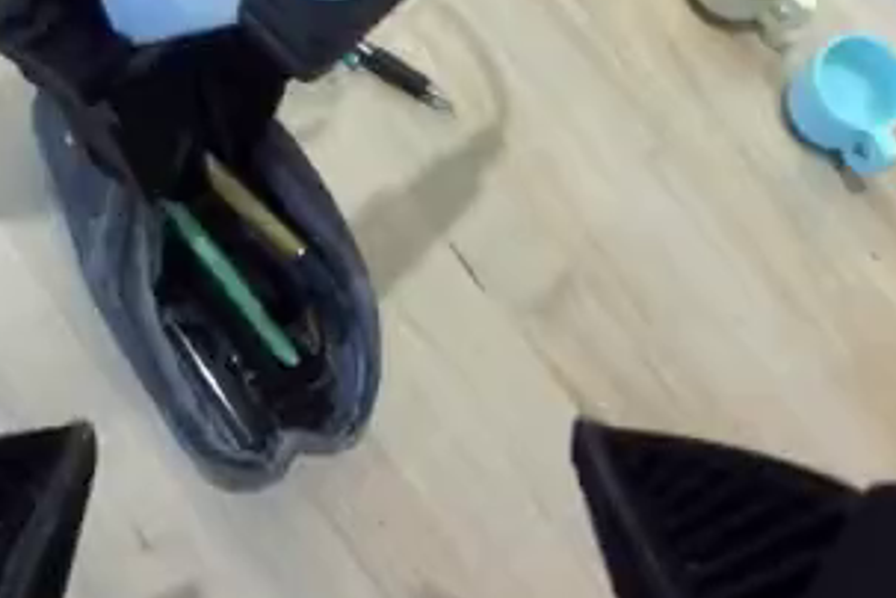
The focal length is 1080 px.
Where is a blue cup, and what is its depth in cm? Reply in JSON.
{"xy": [850, 96], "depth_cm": 58.1}
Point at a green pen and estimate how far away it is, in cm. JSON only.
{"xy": [211, 259], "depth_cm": 49.6}
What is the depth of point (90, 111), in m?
0.37
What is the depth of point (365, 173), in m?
0.56
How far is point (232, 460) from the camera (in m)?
0.46
